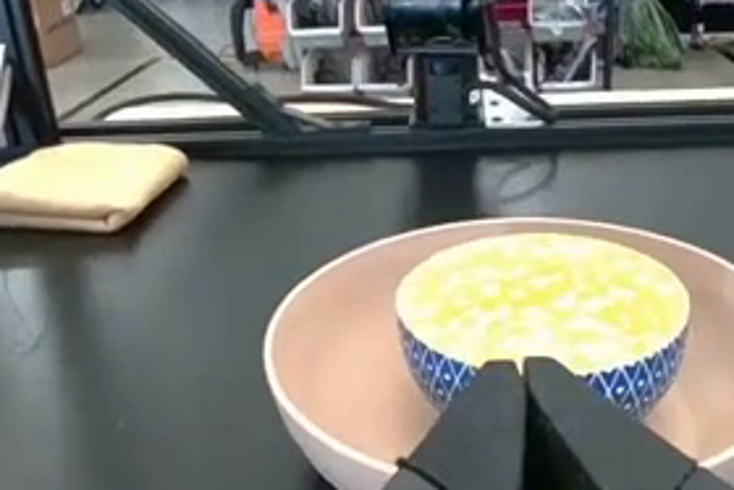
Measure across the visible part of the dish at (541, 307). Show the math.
Real size ~ 11.2 cm
Edges: (396, 312), (686, 328)
Apparent size = sqrt((686 - 396)**2 + (328 - 312)**2) = 290 px
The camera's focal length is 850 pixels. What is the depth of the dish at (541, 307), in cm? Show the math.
Distance from the camera = focal length * real size / apparent size = 850 * 11.2 / 290 = 32.8 cm
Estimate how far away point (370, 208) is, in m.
0.611
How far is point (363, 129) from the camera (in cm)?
72.4
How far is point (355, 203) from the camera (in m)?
0.618
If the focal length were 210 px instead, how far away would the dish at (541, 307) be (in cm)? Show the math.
Distance from the camera = focal length * real size / apparent size = 210 * 11.2 / 290 = 8.1 cm
